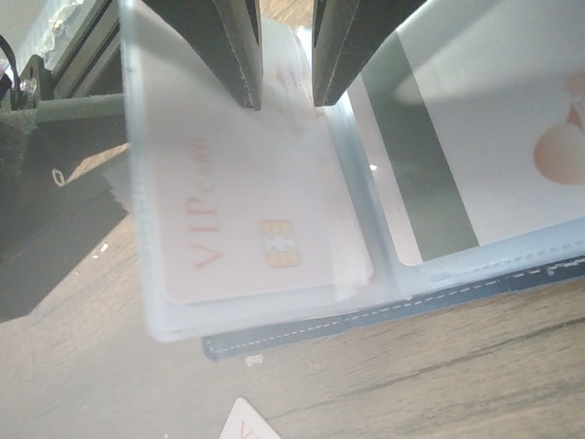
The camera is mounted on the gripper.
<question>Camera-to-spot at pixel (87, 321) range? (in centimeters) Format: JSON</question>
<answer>{"estimate_cm": 20.1}</answer>
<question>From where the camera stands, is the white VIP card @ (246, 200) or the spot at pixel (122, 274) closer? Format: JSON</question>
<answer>{"estimate": "white VIP card @ (246, 200)"}</answer>
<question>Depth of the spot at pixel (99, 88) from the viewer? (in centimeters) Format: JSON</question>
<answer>{"estimate_cm": 23.3}</answer>
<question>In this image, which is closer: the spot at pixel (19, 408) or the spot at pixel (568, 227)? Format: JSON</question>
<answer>{"estimate": "spot at pixel (568, 227)"}</answer>
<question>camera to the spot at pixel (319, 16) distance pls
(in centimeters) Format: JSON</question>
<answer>{"estimate_cm": 8.4}</answer>
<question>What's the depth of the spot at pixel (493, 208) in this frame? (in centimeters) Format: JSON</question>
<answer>{"estimate_cm": 7.9}</answer>
